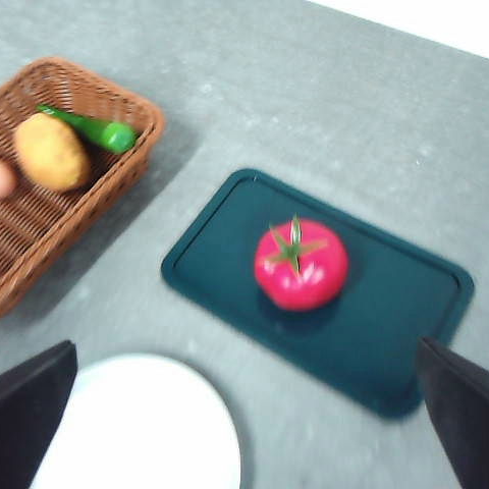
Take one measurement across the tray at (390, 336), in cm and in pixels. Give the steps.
Real span ≈ 15.8 cm
Edge pixels: (278, 354), (359, 219)
Span in pixels = √((359 − 278)² + (354 − 219)²) = 157 px
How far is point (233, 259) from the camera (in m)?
0.46
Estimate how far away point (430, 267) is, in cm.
43.7
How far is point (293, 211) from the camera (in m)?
0.48
